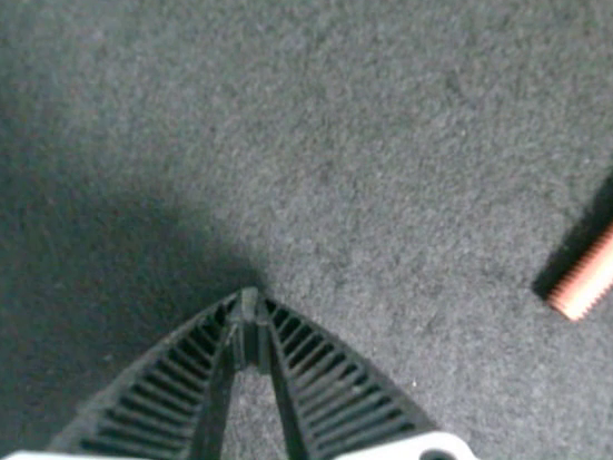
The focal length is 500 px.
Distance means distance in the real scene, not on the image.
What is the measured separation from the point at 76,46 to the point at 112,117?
0.062ft

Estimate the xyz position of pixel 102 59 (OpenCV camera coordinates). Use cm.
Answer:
(-5.1, -4.3, 12.9)

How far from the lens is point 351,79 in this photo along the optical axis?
0.430 ft

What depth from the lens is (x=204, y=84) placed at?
13.1 centimetres

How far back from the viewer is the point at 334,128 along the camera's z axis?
0.438 feet

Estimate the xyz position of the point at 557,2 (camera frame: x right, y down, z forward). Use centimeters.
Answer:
(6.4, -5.7, 12.9)

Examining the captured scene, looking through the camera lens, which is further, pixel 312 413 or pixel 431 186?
pixel 431 186

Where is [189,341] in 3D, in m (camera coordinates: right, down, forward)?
(-0.025, 0.024, 0.107)

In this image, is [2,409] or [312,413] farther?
[2,409]

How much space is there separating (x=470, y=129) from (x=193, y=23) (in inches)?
3.00

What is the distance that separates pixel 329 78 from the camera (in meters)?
0.131

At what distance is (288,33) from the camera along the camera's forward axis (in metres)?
0.129

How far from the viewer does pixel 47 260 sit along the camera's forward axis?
13.9 cm

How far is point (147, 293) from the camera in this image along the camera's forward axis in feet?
0.463

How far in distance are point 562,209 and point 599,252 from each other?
1.5 centimetres

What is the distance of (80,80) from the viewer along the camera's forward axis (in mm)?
130

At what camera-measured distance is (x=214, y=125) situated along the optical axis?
0.133 m

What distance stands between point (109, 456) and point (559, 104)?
132 mm

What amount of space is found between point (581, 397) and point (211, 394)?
0.113 metres

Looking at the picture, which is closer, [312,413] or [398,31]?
[312,413]
